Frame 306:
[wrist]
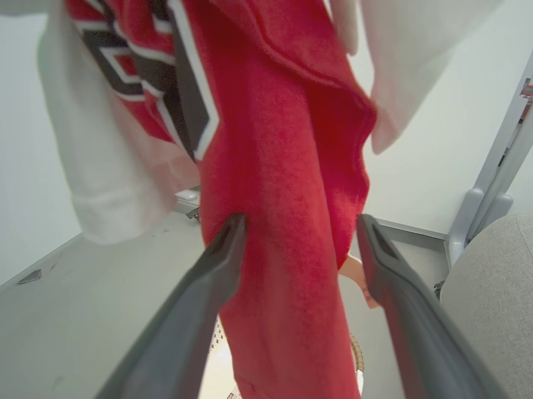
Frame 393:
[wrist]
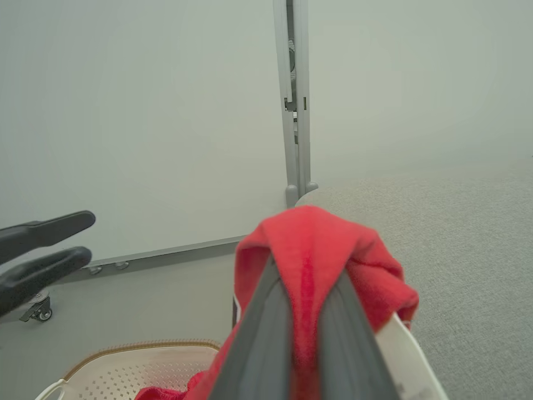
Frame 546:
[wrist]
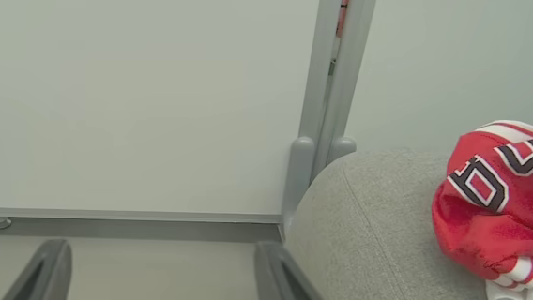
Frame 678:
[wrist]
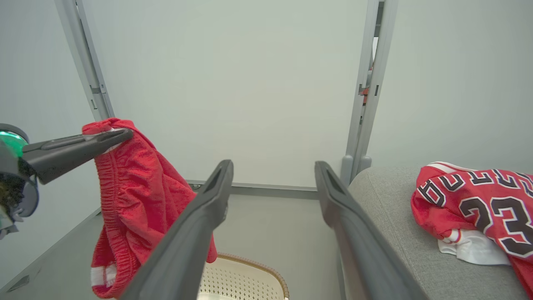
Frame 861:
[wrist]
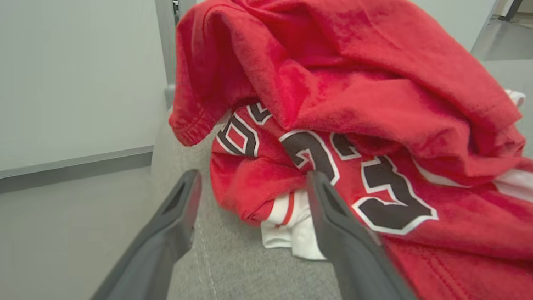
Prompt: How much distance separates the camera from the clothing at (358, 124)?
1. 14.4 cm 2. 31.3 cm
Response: 1

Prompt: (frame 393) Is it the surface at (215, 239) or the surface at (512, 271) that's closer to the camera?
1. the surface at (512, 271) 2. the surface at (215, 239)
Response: 1

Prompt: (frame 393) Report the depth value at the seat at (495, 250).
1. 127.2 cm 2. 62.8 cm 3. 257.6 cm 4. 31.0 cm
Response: 4

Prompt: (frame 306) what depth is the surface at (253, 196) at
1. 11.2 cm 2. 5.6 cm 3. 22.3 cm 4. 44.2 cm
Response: 1

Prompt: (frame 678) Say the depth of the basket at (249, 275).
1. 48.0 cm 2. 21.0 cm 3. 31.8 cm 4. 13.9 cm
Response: 1

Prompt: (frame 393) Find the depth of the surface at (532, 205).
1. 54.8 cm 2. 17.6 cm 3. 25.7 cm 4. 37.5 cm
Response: 4

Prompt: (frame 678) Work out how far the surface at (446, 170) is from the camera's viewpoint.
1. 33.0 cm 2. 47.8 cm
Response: 1

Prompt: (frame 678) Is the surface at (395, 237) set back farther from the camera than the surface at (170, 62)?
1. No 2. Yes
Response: 1

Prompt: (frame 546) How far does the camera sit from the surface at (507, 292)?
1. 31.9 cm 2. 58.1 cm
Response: 1

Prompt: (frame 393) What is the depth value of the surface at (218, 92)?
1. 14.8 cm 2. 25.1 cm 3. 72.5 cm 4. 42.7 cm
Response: 3

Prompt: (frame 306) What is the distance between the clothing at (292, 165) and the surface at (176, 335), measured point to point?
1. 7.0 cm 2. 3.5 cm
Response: 1

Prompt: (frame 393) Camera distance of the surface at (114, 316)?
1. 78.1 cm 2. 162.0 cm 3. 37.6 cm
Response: 1

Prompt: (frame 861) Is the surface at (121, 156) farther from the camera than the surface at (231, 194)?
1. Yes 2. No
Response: 1

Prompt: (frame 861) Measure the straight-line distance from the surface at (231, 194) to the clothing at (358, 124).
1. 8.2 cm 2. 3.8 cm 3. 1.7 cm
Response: 1

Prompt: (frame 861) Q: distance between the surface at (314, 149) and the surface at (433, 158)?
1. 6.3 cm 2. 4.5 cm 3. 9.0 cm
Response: 1

